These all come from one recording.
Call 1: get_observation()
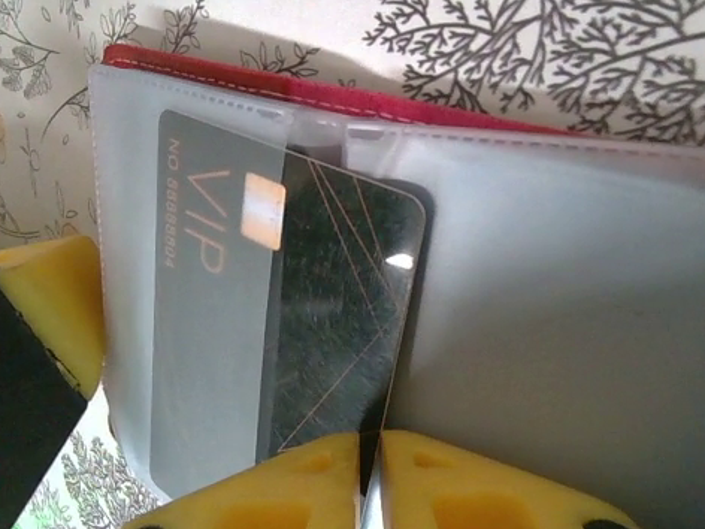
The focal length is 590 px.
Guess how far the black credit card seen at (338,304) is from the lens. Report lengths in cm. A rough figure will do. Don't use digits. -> Nine centimetres.
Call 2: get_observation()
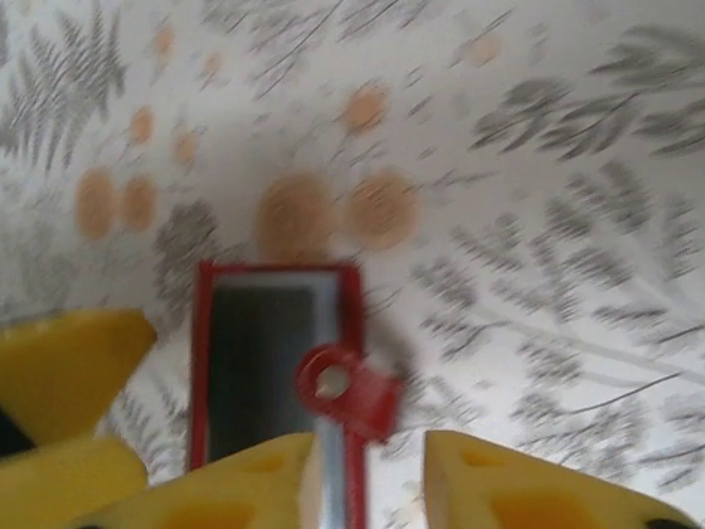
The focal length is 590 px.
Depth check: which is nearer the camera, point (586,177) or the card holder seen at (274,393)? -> Point (586,177).
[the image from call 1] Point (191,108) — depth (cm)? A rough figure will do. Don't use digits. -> Ten centimetres.
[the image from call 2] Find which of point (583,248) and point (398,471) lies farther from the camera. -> Point (398,471).
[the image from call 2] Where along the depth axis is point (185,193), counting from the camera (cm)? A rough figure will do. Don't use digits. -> Twenty-seven centimetres.
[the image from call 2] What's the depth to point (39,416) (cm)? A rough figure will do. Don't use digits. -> Twenty-one centimetres.
